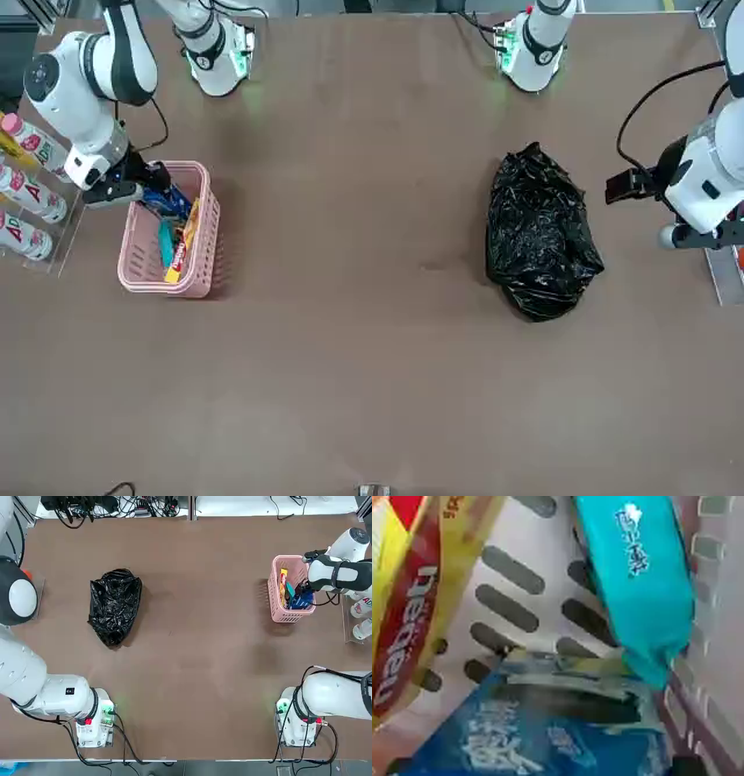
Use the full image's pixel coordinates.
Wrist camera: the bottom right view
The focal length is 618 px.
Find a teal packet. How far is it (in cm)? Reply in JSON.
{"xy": [623, 549], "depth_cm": 24.2}
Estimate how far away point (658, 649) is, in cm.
24.8
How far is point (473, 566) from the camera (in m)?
0.287
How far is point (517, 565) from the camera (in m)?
0.289
